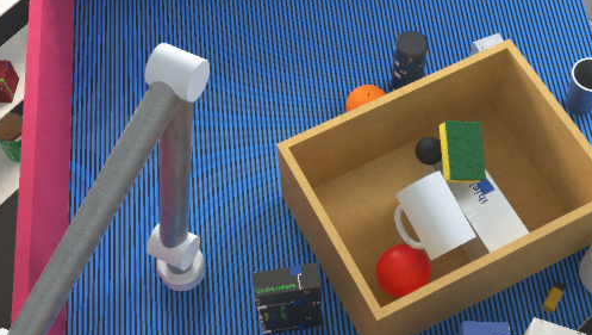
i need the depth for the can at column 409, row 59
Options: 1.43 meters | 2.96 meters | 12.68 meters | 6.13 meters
1.43 meters
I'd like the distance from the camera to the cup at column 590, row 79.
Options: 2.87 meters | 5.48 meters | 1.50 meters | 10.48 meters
1.50 meters
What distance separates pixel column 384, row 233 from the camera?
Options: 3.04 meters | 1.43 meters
1.43 meters
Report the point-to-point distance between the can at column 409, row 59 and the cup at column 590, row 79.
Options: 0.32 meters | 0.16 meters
0.32 meters
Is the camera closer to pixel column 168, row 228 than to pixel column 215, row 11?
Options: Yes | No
Yes
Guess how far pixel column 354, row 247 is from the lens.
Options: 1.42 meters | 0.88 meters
1.42 meters
